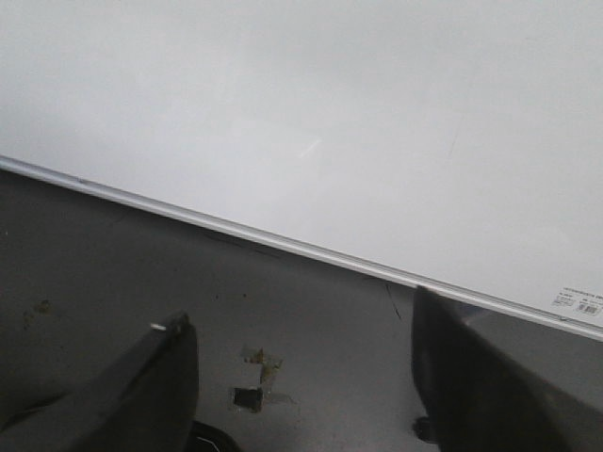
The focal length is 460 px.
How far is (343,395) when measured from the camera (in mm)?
1083

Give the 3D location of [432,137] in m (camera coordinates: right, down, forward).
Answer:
(0.112, -0.065, 0.389)

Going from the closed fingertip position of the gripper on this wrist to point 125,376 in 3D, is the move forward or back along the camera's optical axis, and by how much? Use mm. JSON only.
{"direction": "back", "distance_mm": 35}

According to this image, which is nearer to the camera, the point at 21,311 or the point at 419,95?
the point at 419,95

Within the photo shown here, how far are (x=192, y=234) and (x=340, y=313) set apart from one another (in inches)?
16.96

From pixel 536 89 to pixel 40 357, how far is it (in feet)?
3.742

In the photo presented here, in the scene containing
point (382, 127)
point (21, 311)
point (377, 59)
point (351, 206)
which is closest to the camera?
point (377, 59)

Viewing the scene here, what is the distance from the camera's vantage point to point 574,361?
1.099 m

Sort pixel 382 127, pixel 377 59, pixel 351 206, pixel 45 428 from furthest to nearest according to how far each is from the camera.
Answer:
1. pixel 351 206
2. pixel 382 127
3. pixel 377 59
4. pixel 45 428

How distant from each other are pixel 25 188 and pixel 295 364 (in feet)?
2.742

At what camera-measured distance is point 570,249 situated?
1.392 ft

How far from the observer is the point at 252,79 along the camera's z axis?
0.393 metres

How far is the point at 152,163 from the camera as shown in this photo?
47.1cm

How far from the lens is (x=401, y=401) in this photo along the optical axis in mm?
1085

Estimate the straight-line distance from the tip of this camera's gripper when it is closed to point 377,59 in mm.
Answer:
294

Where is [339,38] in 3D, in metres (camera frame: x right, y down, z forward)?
(0.031, -0.136, 0.358)

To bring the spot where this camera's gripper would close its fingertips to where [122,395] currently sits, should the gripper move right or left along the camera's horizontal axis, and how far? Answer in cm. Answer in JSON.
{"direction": "left", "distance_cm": 3.1}

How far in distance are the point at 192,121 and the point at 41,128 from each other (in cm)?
16.7

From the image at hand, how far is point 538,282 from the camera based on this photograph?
0.455 m

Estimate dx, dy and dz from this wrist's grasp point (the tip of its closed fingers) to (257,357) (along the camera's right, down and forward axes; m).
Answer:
(-0.101, 0.306, 0.989)

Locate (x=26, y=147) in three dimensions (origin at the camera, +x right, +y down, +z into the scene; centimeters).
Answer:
(-28.6, -7.2, 49.3)

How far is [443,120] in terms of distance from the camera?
0.379m

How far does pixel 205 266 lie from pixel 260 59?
86.5 cm

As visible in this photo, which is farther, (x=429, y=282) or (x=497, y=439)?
(x=429, y=282)

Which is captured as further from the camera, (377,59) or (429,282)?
(429,282)

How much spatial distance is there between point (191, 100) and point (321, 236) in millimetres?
186

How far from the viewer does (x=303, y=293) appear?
45.89 inches
